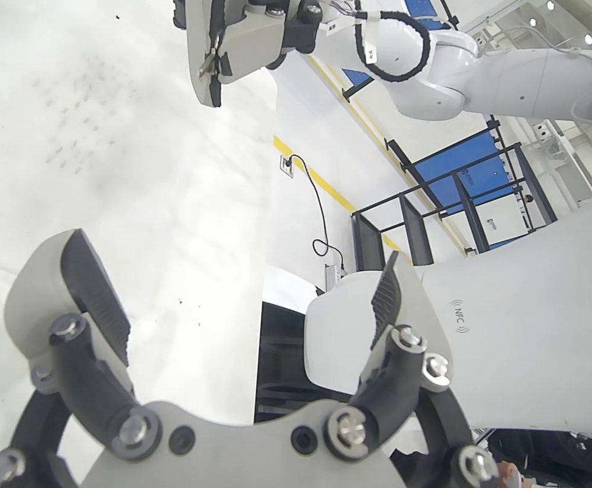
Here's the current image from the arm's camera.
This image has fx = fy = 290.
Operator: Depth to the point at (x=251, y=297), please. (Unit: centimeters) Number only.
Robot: 35.6
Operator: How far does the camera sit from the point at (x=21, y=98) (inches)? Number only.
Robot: 7.6
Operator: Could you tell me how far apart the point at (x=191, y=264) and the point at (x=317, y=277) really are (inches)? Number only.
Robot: 63.8
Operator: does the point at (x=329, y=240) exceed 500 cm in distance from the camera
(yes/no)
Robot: No.
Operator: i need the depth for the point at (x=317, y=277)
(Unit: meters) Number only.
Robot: 1.882
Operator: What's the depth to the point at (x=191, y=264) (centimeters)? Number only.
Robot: 29.2
